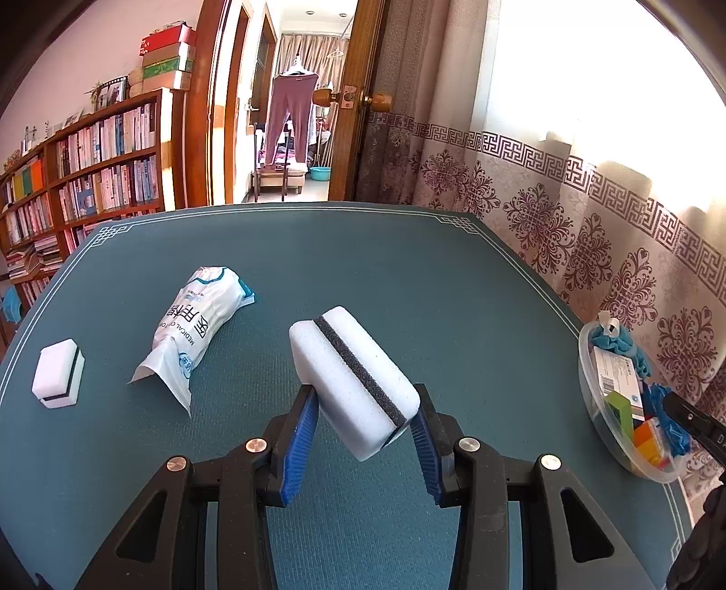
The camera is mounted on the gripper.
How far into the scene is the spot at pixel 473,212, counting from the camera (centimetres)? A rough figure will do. 54 cm.
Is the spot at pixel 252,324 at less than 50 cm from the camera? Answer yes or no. Yes.
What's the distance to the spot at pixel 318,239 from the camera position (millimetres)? 352 mm.
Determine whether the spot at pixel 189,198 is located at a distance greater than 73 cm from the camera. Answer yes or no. Yes.
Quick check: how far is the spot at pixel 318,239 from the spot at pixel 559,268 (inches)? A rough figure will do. 14 in.
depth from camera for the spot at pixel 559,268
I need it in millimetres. 357 mm.
